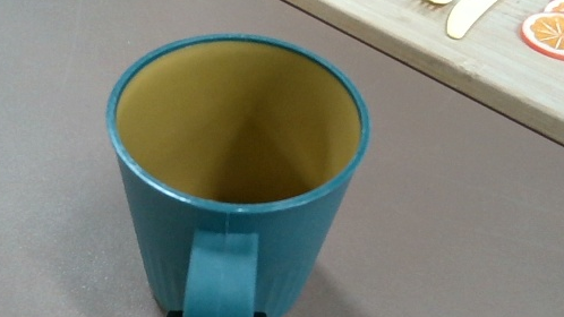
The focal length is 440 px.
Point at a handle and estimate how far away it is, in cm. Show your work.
Position in the image: (222, 263)
Endpoints: (184, 310), (253, 315)
Size in pixels = sqrt((253 - 184)^2 + (315 - 310)^2) = 69 px
True size ≈ 1.7 cm
Depth = focal length * true size / size in pixels = 440 * 1.7 / 69 = 10.8 cm
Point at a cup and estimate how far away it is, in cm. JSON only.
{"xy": [240, 133], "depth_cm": 19.4}
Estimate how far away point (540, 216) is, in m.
0.245
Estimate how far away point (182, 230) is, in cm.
12.4
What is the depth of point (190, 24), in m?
0.351
